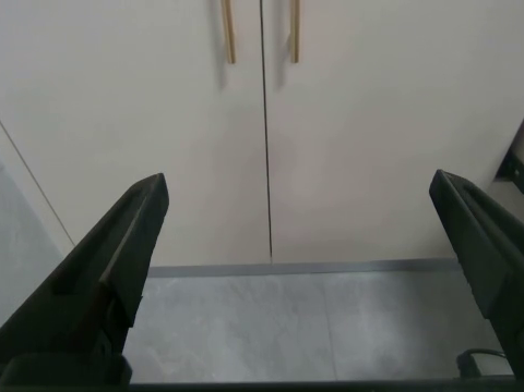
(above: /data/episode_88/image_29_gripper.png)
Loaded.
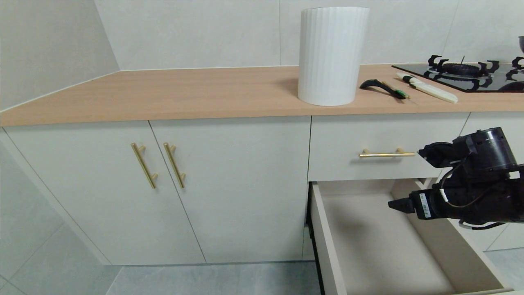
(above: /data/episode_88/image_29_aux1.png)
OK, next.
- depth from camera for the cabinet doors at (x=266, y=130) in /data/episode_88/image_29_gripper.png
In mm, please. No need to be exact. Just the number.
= 563
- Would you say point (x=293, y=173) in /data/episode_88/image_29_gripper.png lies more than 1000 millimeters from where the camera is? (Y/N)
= N
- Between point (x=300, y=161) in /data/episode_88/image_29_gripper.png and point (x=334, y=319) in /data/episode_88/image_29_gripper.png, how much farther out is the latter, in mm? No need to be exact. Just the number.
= 198
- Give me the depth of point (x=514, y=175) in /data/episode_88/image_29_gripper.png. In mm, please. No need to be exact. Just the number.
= 593
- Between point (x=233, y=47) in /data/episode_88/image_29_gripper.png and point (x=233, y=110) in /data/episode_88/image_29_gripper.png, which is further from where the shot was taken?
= point (x=233, y=110) in /data/episode_88/image_29_gripper.png
